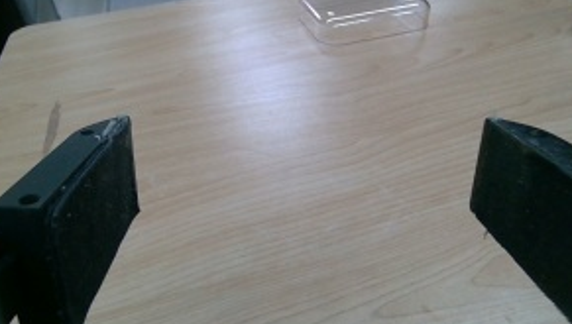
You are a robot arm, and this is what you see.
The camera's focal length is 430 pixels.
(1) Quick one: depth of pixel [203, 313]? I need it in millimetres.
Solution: It's about 241 millimetres away.
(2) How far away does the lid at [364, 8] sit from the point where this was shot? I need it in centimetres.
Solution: I'd say 47.5 centimetres.
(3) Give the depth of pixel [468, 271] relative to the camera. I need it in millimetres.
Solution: That's 256 millimetres.
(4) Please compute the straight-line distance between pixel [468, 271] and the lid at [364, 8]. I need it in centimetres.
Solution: 32.2 centimetres or so.
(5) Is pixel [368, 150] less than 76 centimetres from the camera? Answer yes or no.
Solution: yes
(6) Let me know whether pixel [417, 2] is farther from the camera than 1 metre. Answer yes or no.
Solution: no
